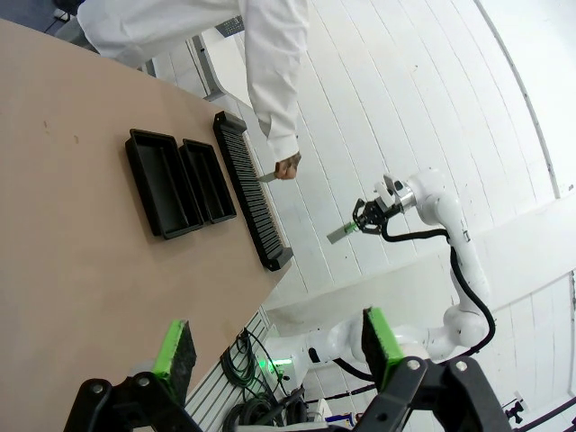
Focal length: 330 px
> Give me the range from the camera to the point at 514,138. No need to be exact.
168 cm
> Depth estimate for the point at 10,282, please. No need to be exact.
23 cm
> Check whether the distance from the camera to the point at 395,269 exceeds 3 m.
nope
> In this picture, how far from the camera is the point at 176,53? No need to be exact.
222 cm
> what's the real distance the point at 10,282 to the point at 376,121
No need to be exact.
202 cm
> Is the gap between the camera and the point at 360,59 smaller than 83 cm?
nope
